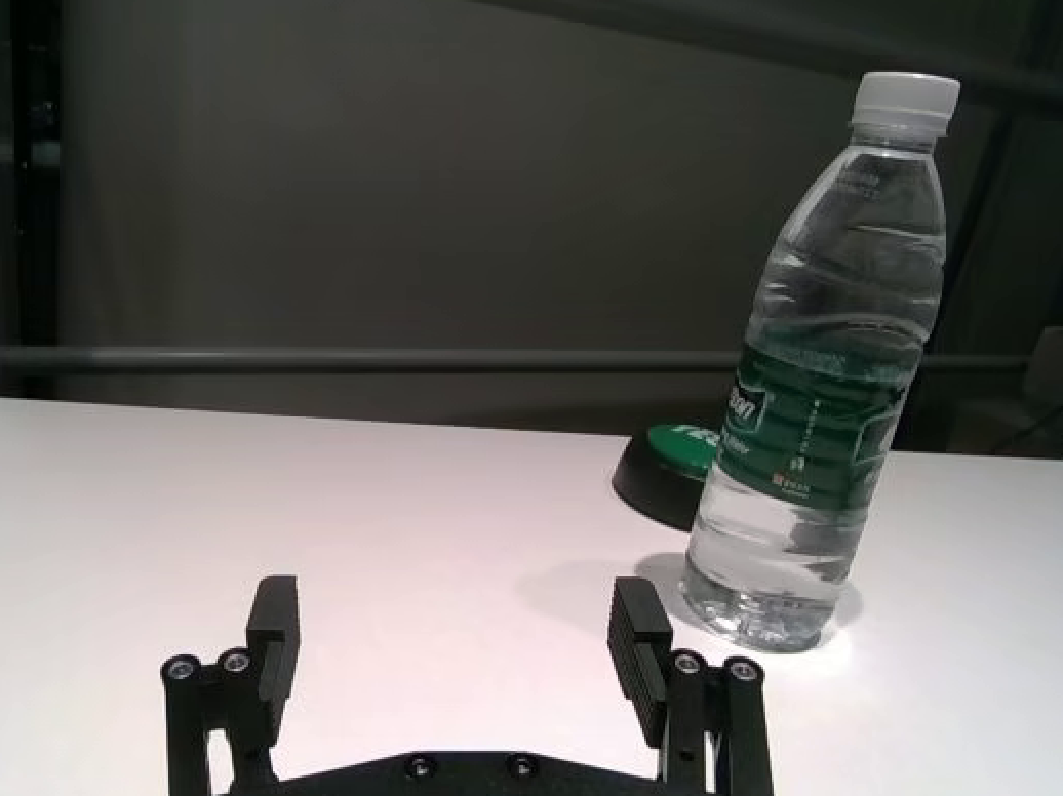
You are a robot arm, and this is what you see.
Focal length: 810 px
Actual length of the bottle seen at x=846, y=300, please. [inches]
8.5 inches.
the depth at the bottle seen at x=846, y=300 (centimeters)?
28.0 centimeters.
